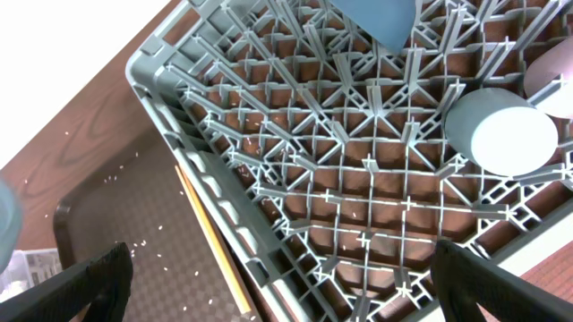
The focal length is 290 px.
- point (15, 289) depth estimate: 42cm
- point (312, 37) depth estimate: 36cm
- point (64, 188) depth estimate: 55cm
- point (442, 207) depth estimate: 32cm
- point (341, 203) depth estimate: 37cm
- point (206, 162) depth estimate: 38cm
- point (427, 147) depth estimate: 34cm
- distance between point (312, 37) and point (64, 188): 53cm
